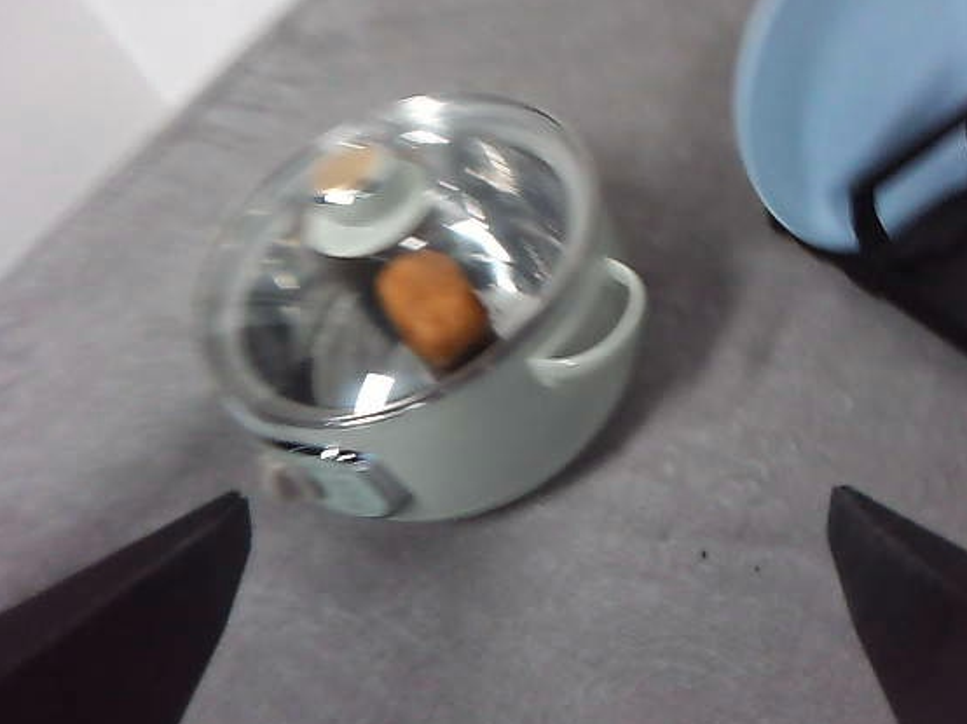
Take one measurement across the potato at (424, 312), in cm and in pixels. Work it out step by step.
True span ~ 5.3 cm
Edges: (397, 331), (470, 283)
Apparent span = sqrt((470 - 397)**2 + (331 - 283)**2) = 87 px
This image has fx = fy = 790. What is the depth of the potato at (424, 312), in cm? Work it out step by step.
Distance = focal length * true span / apparent span = 790 * 5.3 / 87 = 48.1 cm
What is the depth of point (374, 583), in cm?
47.6
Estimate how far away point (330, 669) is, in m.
0.453
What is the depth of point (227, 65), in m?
0.952
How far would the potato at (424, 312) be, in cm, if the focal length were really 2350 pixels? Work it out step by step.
Distance = focal length * true span / apparent span = 2350 * 5.3 / 87 = 143.2 cm
